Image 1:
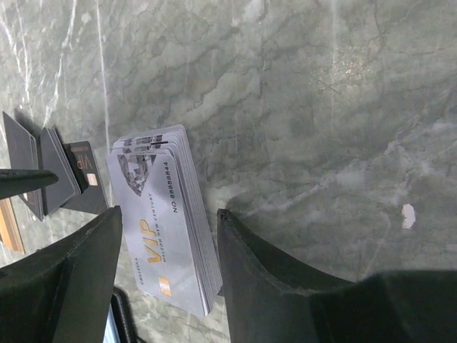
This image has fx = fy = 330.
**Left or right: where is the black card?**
left

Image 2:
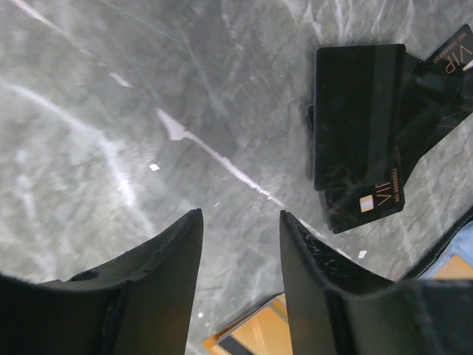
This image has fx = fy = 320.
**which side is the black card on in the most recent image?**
right

